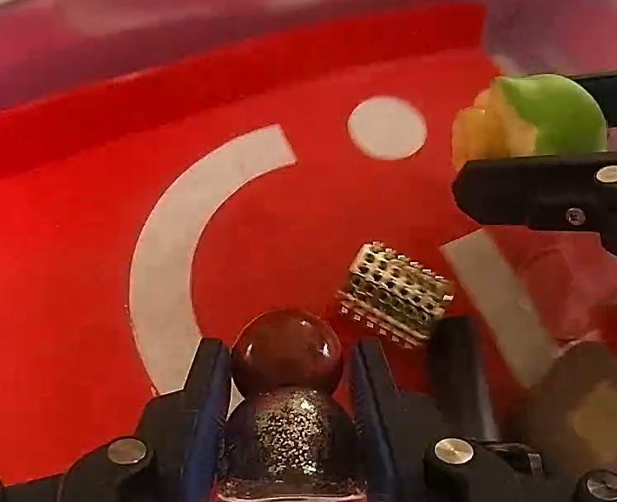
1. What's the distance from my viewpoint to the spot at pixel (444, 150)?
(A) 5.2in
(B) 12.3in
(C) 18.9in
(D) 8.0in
D
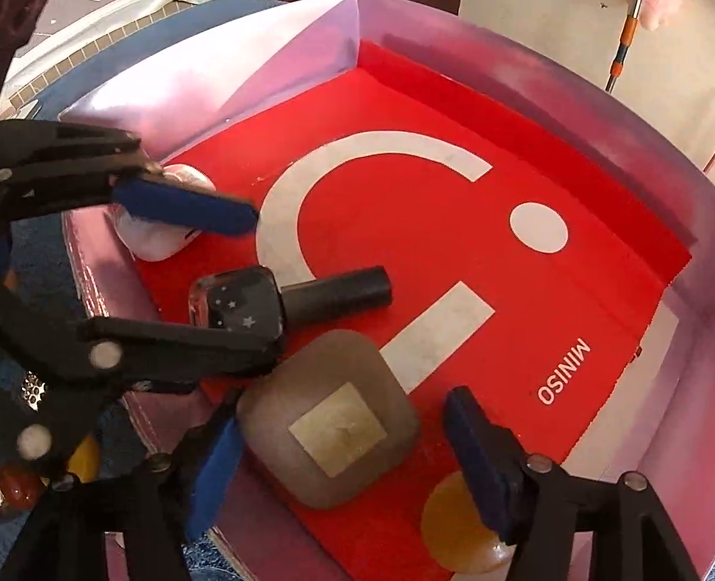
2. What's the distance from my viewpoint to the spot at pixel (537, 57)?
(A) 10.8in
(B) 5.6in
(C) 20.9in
B
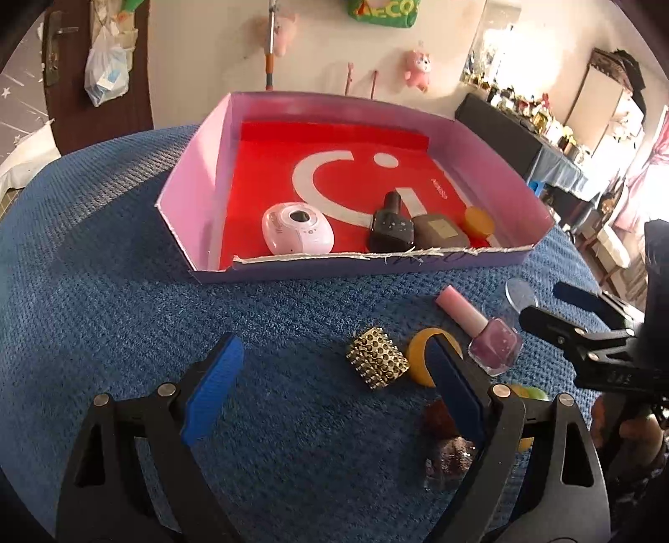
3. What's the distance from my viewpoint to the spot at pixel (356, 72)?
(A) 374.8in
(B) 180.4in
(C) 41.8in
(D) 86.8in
C
